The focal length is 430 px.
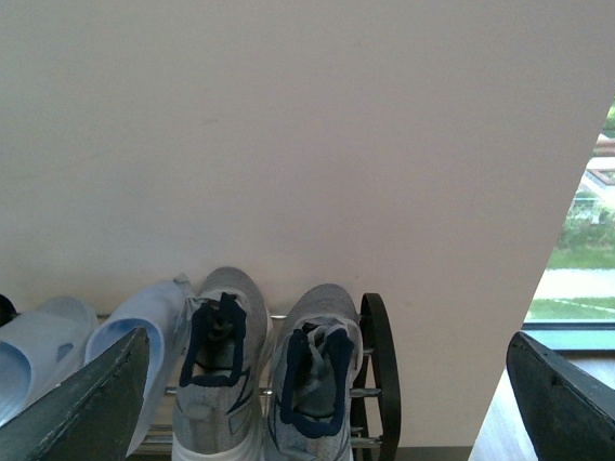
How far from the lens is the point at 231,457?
387 millimetres

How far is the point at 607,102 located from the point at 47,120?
630mm

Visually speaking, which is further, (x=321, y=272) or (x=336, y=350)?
(x=321, y=272)

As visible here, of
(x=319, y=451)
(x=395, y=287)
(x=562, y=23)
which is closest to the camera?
(x=319, y=451)

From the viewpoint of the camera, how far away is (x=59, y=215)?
53.7cm

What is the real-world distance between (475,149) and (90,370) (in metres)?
0.511

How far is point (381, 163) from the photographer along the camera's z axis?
0.518 metres

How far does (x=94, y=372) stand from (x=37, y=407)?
0.011 meters

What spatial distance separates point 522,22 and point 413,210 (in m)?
0.228

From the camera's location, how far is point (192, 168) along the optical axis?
20.26 inches

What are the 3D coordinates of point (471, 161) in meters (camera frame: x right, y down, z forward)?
(0.194, -0.081, 0.520)

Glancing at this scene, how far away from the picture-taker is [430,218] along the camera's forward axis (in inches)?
21.74

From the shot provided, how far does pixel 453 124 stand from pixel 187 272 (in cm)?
38.1

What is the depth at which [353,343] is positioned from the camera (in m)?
0.417

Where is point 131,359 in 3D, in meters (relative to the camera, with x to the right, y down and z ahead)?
(-0.036, 0.027, 0.086)

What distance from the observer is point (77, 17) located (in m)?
0.433

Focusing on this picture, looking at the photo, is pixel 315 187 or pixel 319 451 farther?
pixel 315 187

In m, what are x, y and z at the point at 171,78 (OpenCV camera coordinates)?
(-0.146, -0.164, 0.464)

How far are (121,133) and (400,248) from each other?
1.211ft

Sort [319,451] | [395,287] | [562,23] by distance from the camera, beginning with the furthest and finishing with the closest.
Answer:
[395,287] → [562,23] → [319,451]

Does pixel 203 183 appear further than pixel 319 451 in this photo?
Yes

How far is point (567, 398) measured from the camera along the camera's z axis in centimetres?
7.9

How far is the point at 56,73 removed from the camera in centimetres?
45.8
